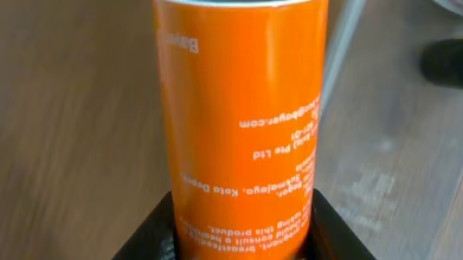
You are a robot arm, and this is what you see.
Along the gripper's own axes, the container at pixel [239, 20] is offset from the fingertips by 0cm left, 6cm up and 2cm back.
